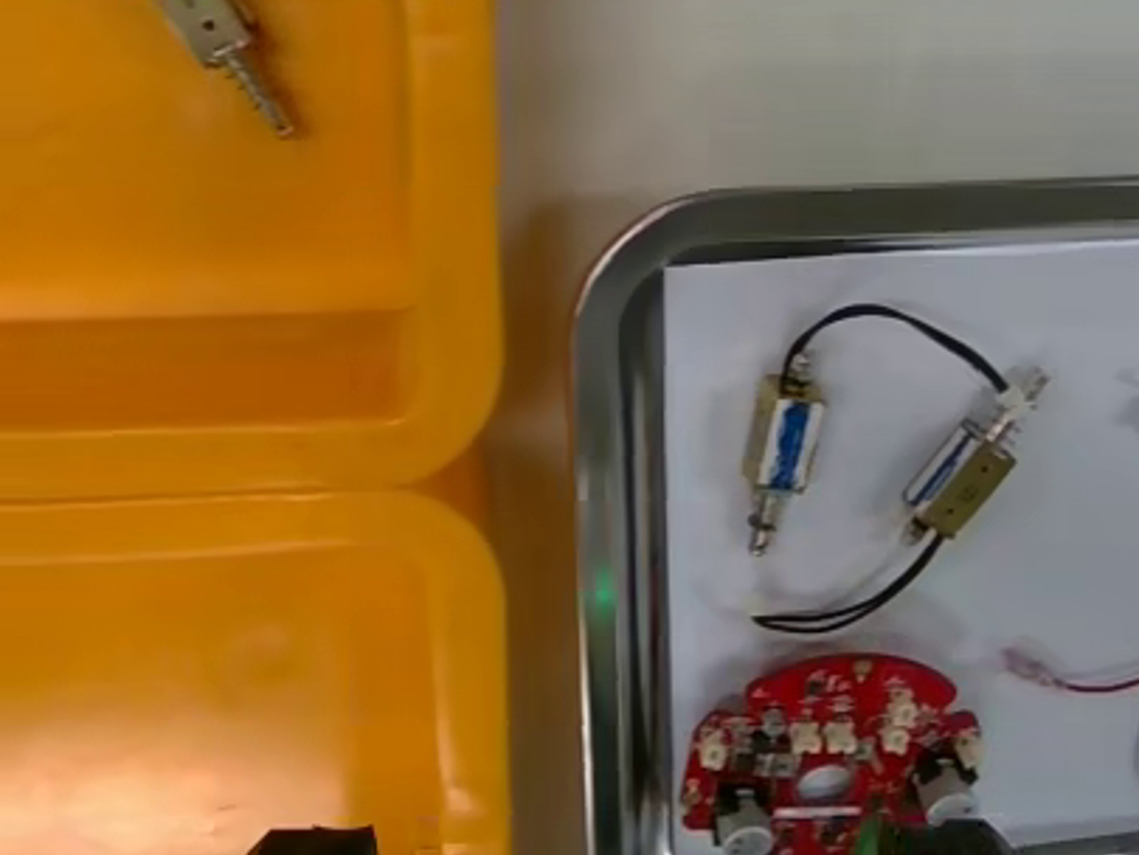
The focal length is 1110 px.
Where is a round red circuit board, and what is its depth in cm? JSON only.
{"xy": [802, 763], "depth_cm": 33.7}
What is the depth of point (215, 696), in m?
0.312
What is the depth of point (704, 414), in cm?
30.7
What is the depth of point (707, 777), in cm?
33.4
